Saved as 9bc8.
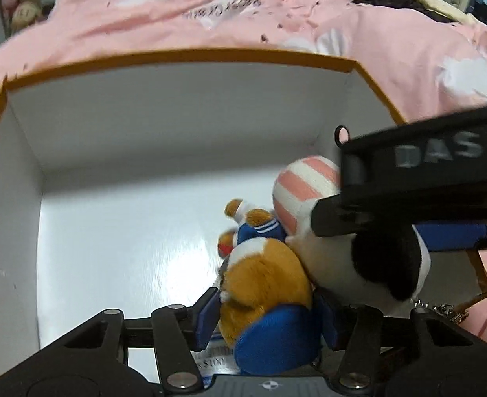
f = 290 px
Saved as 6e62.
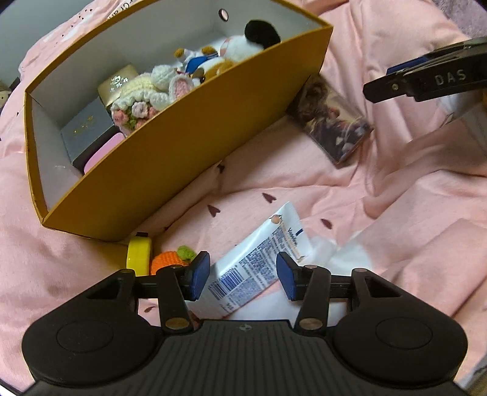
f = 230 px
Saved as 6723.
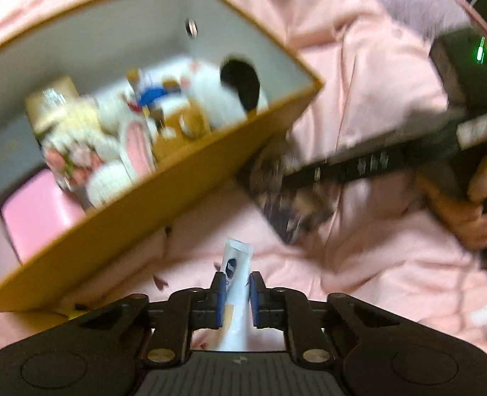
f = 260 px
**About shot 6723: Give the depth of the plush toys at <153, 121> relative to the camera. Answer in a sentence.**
The plush toys at <153, 121> sit about 20.8 centimetres away.

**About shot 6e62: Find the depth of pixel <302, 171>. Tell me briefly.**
Close to 23.4 centimetres.

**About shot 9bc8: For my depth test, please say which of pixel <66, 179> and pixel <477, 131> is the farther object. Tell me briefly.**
Pixel <66, 179>, I'd say.

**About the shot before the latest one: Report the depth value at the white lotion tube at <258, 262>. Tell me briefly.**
16.2 centimetres from the camera.

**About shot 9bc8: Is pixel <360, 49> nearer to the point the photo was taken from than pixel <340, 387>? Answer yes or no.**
no

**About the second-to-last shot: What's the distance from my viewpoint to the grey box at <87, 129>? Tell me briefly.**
22.3 centimetres from the camera.

